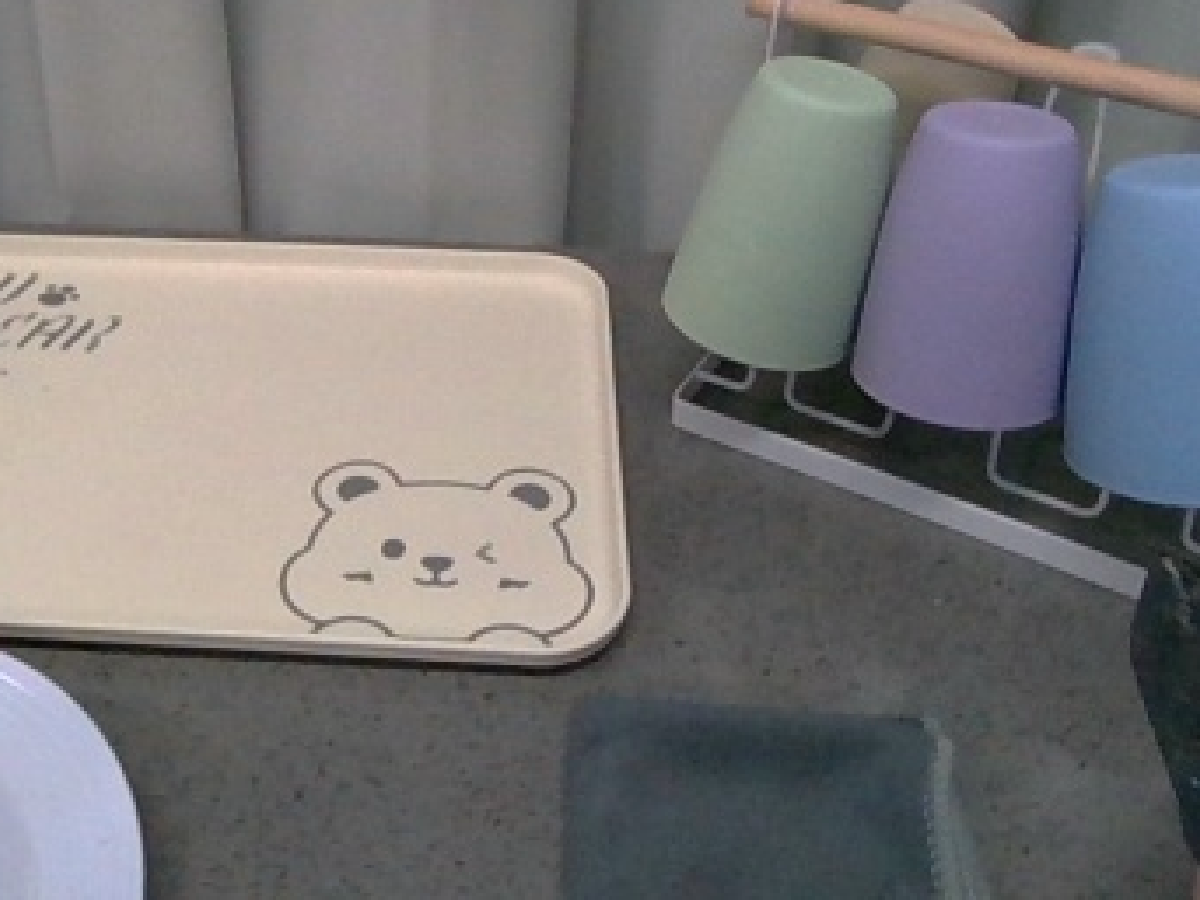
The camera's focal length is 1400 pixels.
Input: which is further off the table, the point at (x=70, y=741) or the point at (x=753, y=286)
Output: the point at (x=753, y=286)
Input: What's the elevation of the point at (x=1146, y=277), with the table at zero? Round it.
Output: around 13 cm
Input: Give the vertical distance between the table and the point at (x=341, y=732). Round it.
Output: around 0 cm
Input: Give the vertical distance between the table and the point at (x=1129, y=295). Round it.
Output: around 12 cm
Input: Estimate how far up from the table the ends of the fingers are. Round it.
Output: around 30 cm
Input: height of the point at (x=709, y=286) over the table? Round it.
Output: around 8 cm
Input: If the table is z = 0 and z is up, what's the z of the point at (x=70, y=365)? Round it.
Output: around 0 cm
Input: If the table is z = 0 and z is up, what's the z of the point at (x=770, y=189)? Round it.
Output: around 13 cm
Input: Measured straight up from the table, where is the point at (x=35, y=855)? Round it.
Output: around 2 cm
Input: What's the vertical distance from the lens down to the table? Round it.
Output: around 37 cm
